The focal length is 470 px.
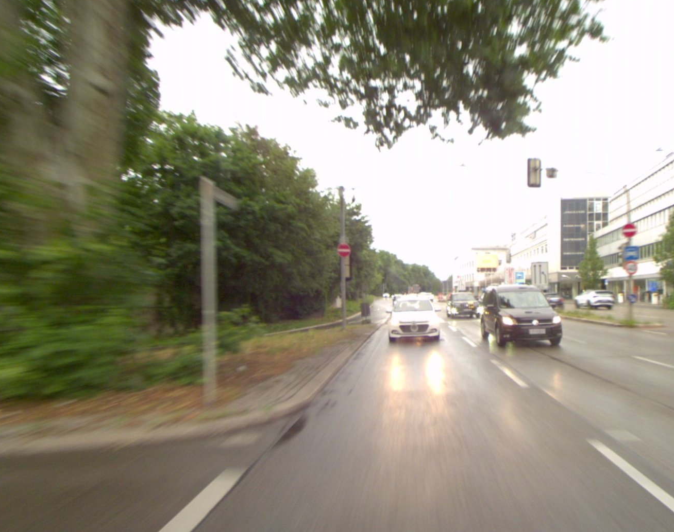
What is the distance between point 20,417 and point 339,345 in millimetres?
8849

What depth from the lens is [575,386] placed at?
7399mm

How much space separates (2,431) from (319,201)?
2756 cm

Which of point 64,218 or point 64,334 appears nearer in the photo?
point 64,334

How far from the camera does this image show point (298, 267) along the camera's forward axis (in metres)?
29.7

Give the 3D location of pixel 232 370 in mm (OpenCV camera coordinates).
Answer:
(-2192, 2308, 10563)

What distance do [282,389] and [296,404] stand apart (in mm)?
1181

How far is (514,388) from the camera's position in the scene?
7478 millimetres

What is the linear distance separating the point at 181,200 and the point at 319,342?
1219 centimetres

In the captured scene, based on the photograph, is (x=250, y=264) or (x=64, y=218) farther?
(x=250, y=264)

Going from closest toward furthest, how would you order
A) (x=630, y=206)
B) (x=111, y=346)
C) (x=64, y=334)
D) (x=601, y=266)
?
(x=111, y=346) → (x=64, y=334) → (x=601, y=266) → (x=630, y=206)

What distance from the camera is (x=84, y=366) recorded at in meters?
7.12

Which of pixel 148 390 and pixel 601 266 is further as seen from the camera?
pixel 601 266

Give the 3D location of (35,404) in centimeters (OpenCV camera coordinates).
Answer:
(-400, 192, 695)

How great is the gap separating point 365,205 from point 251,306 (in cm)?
1517

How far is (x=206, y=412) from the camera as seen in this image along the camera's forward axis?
21.4 ft

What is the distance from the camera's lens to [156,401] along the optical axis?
740 cm

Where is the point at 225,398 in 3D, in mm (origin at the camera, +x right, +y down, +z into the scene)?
(-1644, 2066, 7441)

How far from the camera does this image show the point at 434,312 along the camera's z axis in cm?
1671

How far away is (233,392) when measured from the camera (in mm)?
8012

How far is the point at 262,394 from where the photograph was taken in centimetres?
766

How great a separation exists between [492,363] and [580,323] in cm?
1222

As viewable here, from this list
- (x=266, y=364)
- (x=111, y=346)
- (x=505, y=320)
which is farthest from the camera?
(x=505, y=320)
